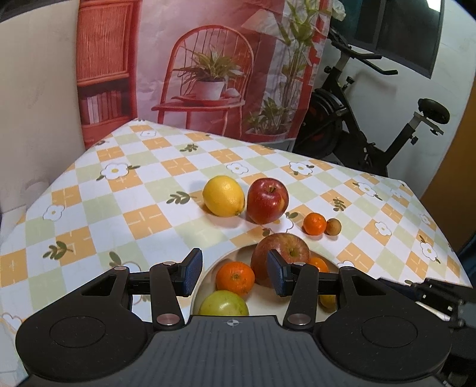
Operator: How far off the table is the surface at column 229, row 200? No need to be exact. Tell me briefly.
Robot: Its height is 38 mm.
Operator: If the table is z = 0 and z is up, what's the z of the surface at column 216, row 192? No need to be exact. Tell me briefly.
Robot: It's 42 mm up.
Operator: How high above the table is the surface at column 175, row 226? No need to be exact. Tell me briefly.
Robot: It's 0 mm up.
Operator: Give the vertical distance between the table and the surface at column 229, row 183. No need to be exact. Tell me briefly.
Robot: Its height is 49 mm.
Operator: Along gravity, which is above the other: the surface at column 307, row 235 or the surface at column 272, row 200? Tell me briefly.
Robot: The surface at column 272, row 200 is higher.
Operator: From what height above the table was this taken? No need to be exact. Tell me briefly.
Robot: The camera is at 226 mm.
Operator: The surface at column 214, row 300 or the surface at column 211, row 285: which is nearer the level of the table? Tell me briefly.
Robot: It's the surface at column 211, row 285.
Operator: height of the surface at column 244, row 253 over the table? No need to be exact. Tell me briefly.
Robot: Its height is 22 mm.
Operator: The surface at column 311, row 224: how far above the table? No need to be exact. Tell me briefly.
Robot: It's 18 mm up.
